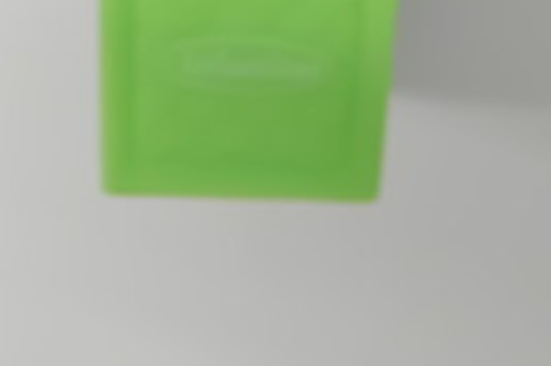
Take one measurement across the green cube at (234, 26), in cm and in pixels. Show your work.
Real size: about 5.2 cm
Endpoints: (102, 23), (391, 31)
Apparent size = sqrt((391 - 102)^2 + (31 - 23)^2) = 289 px
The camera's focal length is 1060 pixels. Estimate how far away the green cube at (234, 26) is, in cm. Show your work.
Distance from the camera = focal length * real size / apparent size = 1060 * 5.2 / 289 = 19.1 cm
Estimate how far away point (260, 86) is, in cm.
19.2
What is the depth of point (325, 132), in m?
0.195
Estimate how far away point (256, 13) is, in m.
0.188
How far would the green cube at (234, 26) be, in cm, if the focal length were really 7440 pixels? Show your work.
Distance from the camera = focal length * real size / apparent size = 7440 * 5.2 / 289 = 133.9 cm
